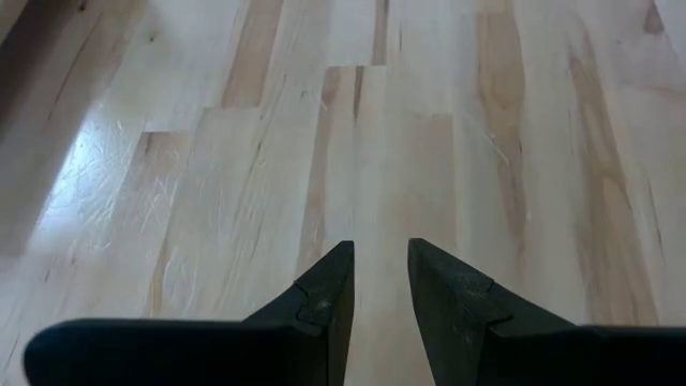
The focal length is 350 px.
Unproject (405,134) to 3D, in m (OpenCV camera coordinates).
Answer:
(0.038, -0.039, 0.220)

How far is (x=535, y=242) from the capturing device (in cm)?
18.3

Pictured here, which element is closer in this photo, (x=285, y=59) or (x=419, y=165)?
(x=419, y=165)

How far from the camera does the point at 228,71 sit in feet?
0.864

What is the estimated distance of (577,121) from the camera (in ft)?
0.679

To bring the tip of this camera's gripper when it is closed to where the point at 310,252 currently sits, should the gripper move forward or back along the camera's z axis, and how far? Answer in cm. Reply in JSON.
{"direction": "forward", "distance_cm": 8.9}

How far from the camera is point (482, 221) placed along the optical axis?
19.2cm

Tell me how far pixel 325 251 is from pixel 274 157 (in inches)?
2.87

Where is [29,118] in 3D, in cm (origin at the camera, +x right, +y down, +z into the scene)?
(-25.2, -6.2, 27.4)

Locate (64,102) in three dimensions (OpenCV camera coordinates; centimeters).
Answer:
(-22.5, -7.6, 27.6)

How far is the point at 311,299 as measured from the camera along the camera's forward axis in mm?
67

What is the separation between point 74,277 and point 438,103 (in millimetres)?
255

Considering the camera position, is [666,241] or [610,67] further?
[610,67]

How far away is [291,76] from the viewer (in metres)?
0.253

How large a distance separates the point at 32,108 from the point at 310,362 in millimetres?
352

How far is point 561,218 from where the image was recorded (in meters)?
0.186

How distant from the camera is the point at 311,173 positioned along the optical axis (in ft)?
0.717

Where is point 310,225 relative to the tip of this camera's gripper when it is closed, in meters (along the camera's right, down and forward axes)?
(-0.031, -0.002, 0.095)

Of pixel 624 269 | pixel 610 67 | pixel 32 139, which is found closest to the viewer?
pixel 624 269

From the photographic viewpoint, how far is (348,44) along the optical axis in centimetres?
25.7

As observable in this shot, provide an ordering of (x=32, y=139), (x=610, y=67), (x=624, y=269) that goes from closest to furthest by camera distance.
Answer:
1. (x=624, y=269)
2. (x=610, y=67)
3. (x=32, y=139)

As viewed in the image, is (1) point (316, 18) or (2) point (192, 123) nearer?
(2) point (192, 123)

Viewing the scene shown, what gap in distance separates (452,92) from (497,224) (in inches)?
3.64

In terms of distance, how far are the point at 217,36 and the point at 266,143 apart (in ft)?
0.385

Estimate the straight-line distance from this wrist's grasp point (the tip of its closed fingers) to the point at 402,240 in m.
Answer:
0.087

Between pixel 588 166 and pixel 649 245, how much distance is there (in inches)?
1.93

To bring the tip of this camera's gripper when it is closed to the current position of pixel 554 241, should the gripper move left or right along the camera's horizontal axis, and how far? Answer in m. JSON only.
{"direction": "right", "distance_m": 0.101}
